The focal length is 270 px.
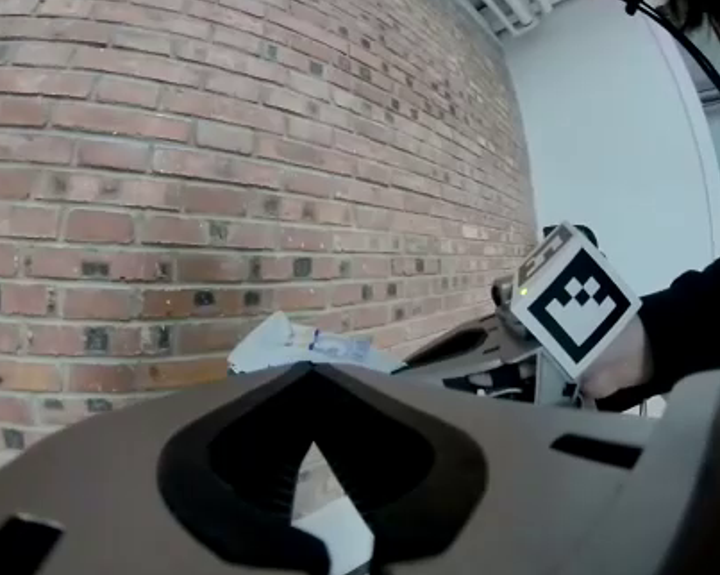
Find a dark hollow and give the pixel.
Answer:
(251,470)

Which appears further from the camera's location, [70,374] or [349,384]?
[70,374]

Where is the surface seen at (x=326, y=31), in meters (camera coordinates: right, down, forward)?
(-0.060, -0.655, 0.504)

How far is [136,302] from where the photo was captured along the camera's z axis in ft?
1.083

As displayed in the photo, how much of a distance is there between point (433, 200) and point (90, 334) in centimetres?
88.4

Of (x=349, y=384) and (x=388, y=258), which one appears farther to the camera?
(x=388, y=258)

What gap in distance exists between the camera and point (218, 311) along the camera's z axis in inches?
16.52

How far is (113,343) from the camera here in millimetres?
311

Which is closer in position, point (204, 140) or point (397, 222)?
point (204, 140)

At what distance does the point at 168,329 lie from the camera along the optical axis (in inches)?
14.45

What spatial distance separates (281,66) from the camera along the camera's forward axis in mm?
440

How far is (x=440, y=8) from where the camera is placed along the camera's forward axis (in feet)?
2.987

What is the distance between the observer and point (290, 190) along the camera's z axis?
0.487 m

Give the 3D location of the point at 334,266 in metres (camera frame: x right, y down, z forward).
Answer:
(-0.053, -0.043, 0.575)

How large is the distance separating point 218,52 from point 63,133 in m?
0.326

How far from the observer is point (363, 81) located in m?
0.594

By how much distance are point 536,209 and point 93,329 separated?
83.44 inches

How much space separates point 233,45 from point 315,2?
0.330m
